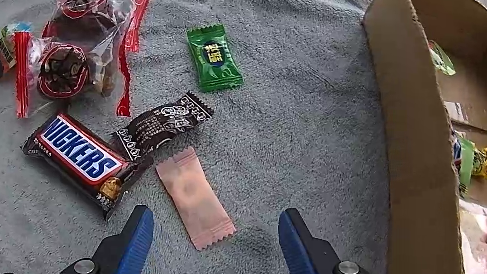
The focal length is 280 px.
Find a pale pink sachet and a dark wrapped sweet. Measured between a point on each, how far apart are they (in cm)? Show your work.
Pale pink sachet: pixel (195, 197), depth ≈ 13.6 cm
Dark wrapped sweet: pixel (164, 125), depth ≈ 13.7 cm
Difference in the image plane ≈ 3.9 cm
Depth difference = 13.7 − 13.6 = 0.1 cm
Straight-line distance = √(difference in the image plane² + depth difference²) = √(3.9² + 0.1²) = 3.9 cm
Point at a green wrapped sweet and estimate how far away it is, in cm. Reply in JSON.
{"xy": [212, 60], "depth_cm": 16.1}
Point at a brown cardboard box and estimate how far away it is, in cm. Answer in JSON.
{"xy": [411, 109], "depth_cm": 12.1}
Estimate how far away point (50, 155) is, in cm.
12.6
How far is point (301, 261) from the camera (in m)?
0.086
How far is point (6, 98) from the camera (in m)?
0.156
